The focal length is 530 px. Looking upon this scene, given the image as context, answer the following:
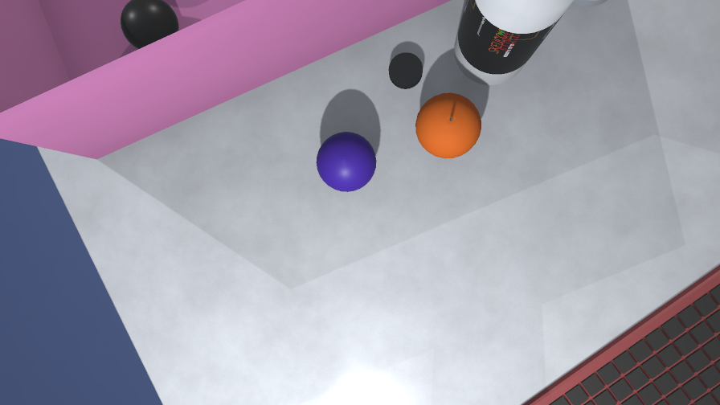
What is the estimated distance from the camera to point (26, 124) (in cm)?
44.3

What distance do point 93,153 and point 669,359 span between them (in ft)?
2.027

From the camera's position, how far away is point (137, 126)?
0.545 metres

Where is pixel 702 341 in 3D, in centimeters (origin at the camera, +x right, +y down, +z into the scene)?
(33.0, 13.3, 51.5)

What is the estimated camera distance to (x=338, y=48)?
566 millimetres

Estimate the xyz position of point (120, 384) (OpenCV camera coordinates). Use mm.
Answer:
(-587, 446, 1309)

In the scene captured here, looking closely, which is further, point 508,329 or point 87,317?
point 87,317

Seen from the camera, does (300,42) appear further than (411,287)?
No

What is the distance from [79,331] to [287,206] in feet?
3.354

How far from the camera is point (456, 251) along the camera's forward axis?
21.78 inches

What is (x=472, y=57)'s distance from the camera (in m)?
0.500

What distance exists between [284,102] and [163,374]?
31.9cm

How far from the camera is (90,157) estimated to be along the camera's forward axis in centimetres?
57.3

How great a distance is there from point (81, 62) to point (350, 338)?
0.422 meters

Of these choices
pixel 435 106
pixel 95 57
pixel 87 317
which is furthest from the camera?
pixel 87 317

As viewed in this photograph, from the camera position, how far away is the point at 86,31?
0.592 meters

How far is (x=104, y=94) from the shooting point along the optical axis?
1.469 feet

